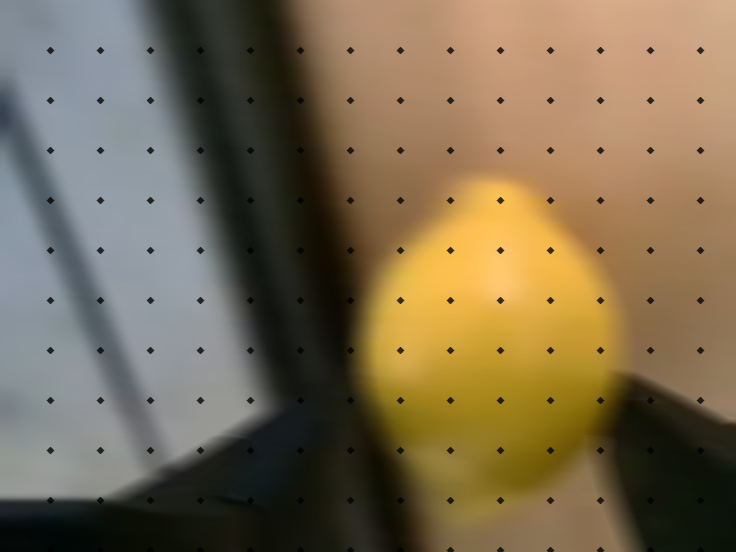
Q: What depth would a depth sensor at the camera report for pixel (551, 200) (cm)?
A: 8.4
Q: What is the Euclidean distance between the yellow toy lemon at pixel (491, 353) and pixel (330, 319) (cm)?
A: 3.8
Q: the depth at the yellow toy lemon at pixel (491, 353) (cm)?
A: 7.7
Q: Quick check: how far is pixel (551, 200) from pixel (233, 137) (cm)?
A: 5.4
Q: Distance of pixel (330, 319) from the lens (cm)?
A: 10.7
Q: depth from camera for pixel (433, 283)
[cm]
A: 8.2
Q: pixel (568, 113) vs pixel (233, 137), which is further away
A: pixel (233, 137)
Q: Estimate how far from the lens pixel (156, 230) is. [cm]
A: 11.8
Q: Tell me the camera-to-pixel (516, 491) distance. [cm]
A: 8.4
